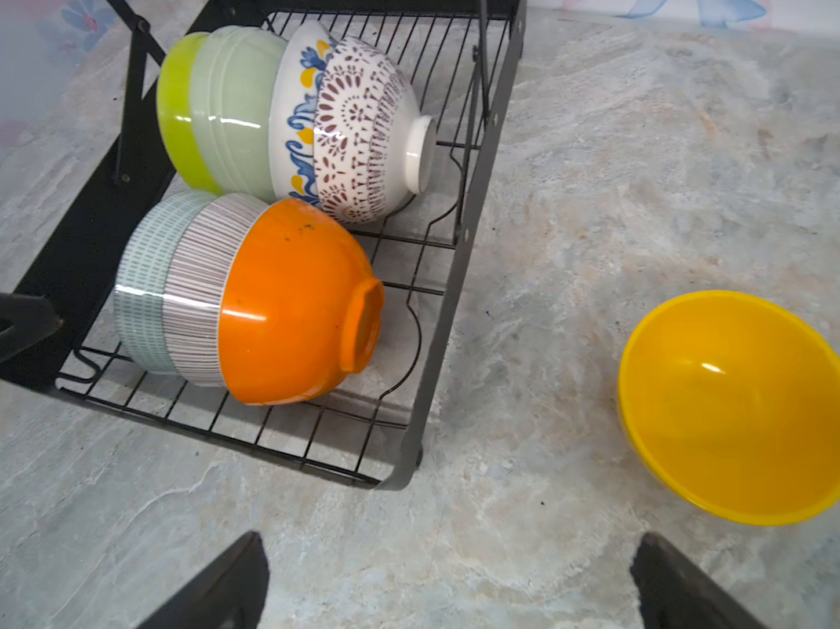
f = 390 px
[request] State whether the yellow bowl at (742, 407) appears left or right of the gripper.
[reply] right
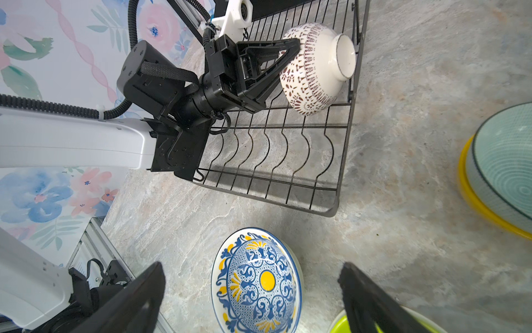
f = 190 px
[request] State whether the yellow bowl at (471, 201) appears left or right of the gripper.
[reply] right
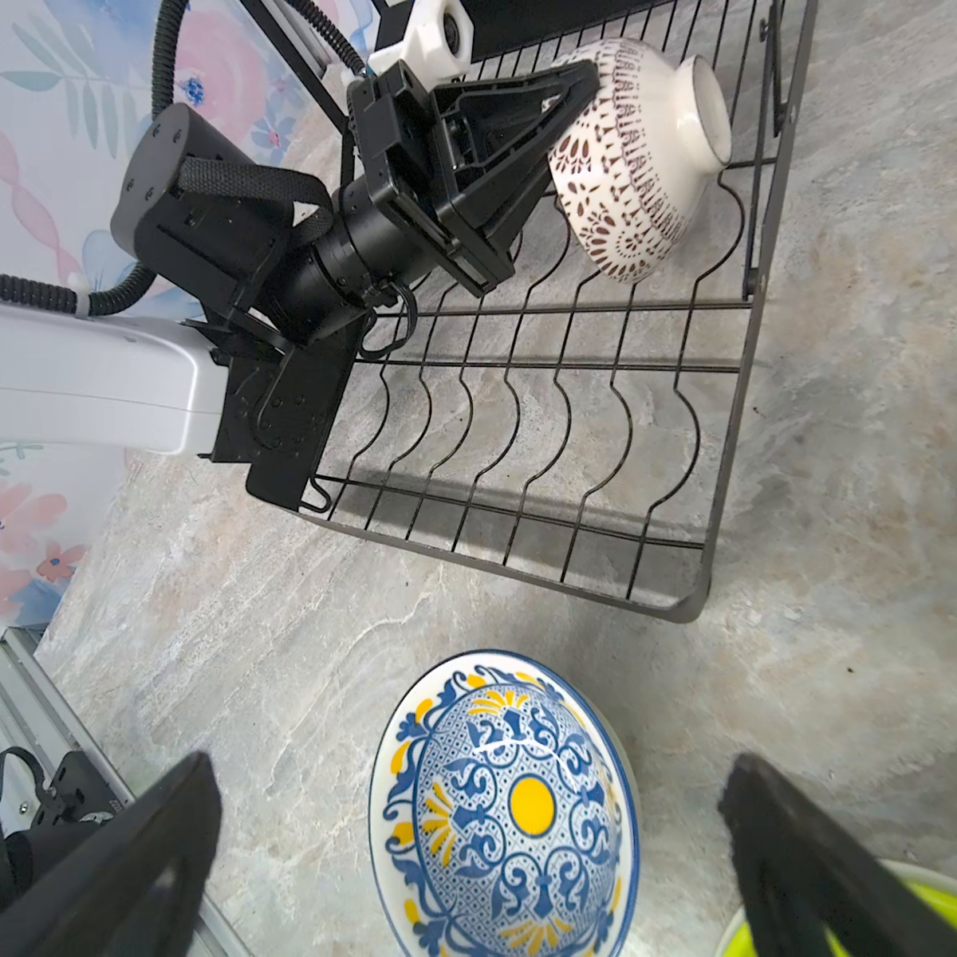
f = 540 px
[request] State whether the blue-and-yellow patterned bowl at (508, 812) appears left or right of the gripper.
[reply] right
